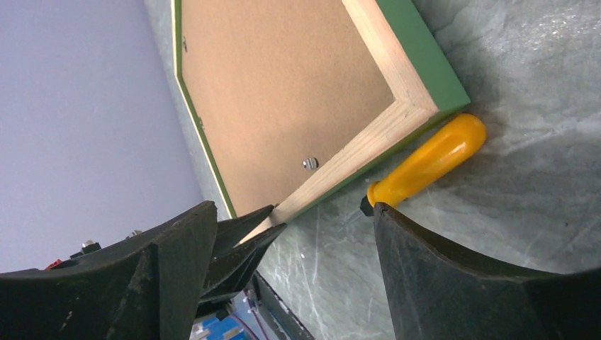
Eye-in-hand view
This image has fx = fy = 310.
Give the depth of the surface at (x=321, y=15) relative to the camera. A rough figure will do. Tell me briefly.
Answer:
Looks like 18 cm.
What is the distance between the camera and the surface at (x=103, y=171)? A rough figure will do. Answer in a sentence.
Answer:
The camera is 75 cm from the surface at (x=103, y=171).
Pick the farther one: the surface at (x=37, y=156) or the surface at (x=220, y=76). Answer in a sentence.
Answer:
I'd go with the surface at (x=37, y=156).
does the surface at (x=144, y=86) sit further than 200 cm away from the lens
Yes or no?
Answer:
No.
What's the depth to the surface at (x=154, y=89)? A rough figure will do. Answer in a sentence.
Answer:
The surface at (x=154, y=89) sits about 78 cm away.
